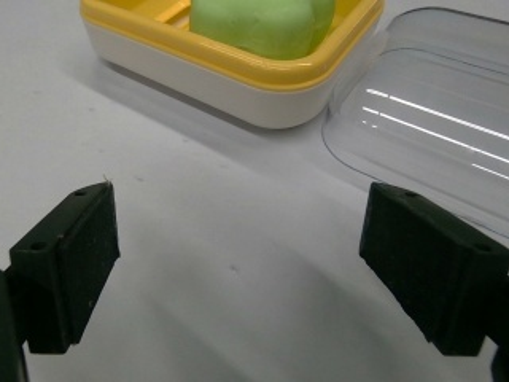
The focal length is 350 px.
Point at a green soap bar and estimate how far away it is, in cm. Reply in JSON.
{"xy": [275, 27], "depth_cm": 13.2}
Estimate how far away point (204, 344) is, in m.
0.105
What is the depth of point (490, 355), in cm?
8.2
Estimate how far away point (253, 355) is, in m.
0.102
